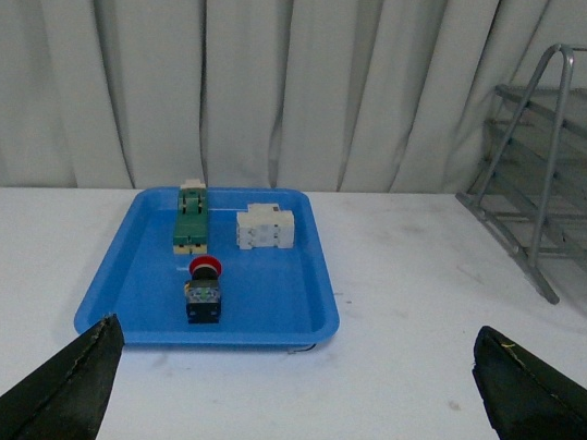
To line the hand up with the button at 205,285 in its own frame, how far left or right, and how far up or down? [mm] Left by 57 millimeters, down by 210 millimeters.
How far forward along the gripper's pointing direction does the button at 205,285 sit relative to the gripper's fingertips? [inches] 11.5 inches.
